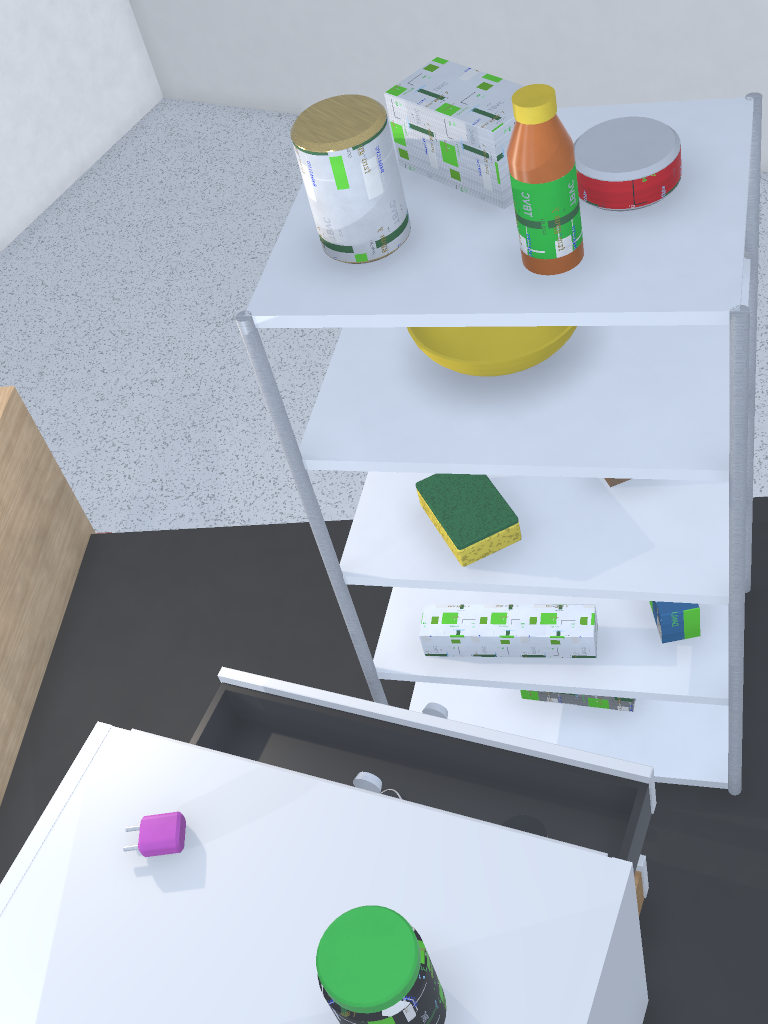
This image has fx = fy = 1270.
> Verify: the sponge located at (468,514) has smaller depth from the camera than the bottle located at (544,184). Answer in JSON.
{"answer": false}
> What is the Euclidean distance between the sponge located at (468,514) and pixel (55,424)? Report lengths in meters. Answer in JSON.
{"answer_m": 2.37}
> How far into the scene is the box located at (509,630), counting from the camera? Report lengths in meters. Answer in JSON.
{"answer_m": 1.30}
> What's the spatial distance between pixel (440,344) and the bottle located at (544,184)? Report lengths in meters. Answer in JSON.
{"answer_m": 0.28}
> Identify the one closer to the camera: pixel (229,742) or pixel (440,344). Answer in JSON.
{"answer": "pixel (440,344)"}
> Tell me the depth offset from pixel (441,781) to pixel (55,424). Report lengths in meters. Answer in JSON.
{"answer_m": 2.05}
